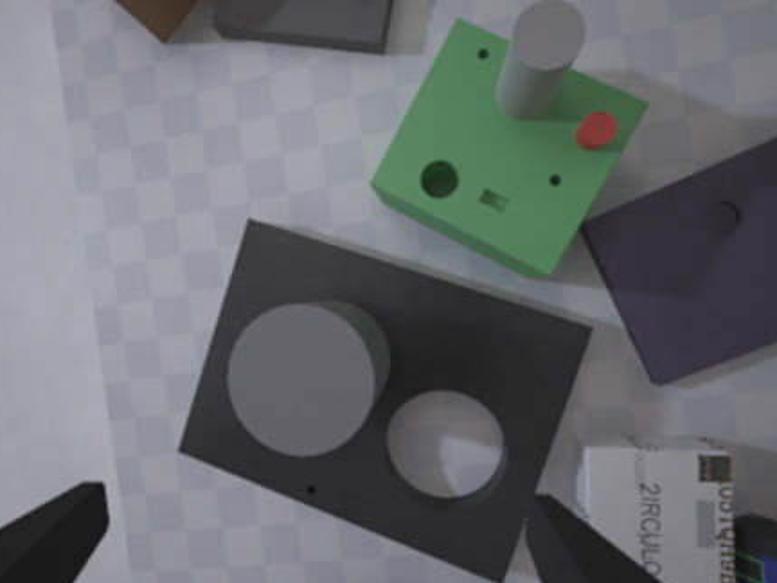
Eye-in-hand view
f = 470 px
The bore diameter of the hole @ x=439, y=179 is 0.6 inches.
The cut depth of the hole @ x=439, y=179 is 0.8 inches.
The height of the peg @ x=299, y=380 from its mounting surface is 2.1 inches.
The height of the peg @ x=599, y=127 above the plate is 0.3 inches.
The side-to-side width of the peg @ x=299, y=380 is 2.1 inches.
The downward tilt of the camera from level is 84°.
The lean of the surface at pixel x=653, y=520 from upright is 90°.
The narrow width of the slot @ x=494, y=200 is 0.2 inches.
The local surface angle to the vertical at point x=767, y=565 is 32°.
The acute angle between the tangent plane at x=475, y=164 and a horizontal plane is 0°.
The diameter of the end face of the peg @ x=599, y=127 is 0.5 inches.
